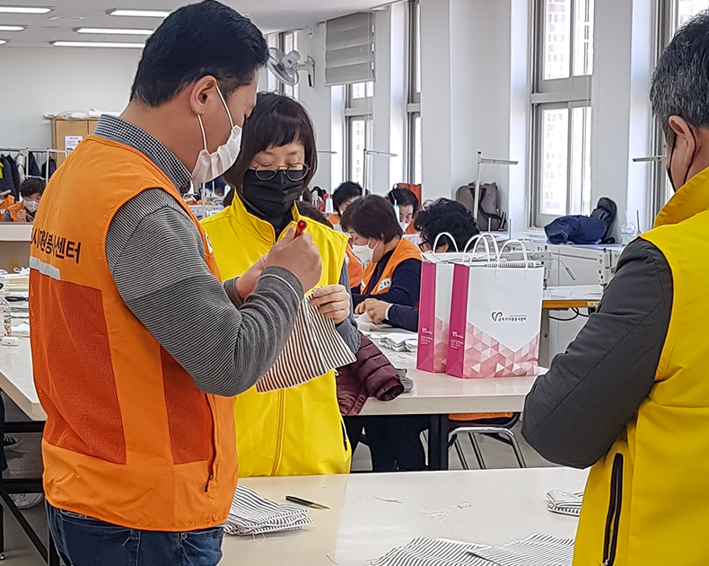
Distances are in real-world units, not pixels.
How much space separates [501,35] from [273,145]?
6.51 meters

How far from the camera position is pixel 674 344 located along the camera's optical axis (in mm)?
1002

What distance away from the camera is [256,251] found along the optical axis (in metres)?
2.12

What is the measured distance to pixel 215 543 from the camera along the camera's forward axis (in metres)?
1.27

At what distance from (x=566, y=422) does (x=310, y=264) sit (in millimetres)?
420

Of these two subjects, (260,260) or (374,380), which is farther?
(374,380)

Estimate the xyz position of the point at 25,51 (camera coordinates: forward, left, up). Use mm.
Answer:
(15172, 5199, 3653)

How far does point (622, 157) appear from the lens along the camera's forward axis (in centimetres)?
665

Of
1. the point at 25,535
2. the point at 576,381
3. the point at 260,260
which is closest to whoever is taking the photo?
the point at 576,381

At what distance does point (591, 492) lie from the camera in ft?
3.79

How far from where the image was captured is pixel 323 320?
1.91 metres

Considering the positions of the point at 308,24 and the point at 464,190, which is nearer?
the point at 464,190

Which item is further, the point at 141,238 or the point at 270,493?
the point at 270,493

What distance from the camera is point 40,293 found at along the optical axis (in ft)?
4.04

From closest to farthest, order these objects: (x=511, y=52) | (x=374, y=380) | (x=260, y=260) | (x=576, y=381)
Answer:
(x=576, y=381) → (x=260, y=260) → (x=374, y=380) → (x=511, y=52)

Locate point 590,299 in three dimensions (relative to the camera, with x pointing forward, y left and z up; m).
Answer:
(5.19, -1.28, -0.09)

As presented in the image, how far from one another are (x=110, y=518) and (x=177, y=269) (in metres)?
0.33

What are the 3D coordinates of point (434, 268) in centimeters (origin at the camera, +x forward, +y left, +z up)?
(278, -23, 4)

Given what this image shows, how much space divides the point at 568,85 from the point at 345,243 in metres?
5.86

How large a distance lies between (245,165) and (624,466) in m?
1.23

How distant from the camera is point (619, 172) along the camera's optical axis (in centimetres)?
668

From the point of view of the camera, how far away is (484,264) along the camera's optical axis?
2.72 meters

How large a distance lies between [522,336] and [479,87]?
5.98 m
